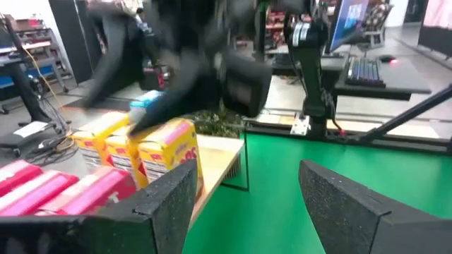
How far must I translate sideways so my jaws align with the red box located at (21,202)?
A. left: 19 centimetres
B. right: 19 centimetres
A
How far must I translate sideways so my jaws align with the yellow box located at (168,147)?
A. right: 8 centimetres
B. left: 8 centimetres
B
Along the tool's pointing axis, how far past the tip is the red box located at (21,202)?
A. 7 centimetres
B. 2 centimetres
C. 3 centimetres
D. 1 centimetre
A
how far forward along the approach axis is the yellow box located at (168,147) relative to the finger tips
A. 23 centimetres
B. 10 centimetres
C. 15 centimetres
D. 7 centimetres
C
How much higher or lower than the tool line is the red box located at (21,202), as seen by the wrist camera?
A. up: 7 centimetres
B. down: 7 centimetres
B
